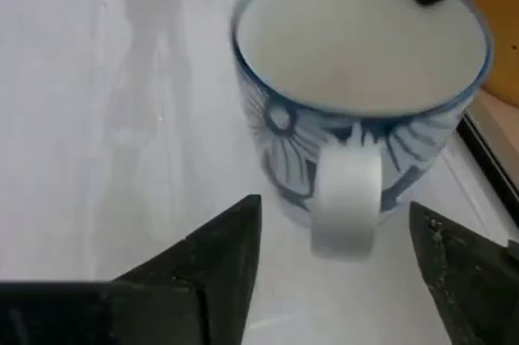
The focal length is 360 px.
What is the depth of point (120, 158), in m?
0.28
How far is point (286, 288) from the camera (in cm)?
26.7
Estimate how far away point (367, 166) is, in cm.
10.3
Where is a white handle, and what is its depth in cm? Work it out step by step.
Pixel: (350, 178)
Edges: (314, 197), (379, 203)
Apparent span = sqrt((379 - 314)^2 + (203 - 197)^2) = 65 px
Actual span: about 1.8 cm
Depth = focal length * actual span / apparent span = 360 * 1.8 / 65 = 10.0 cm
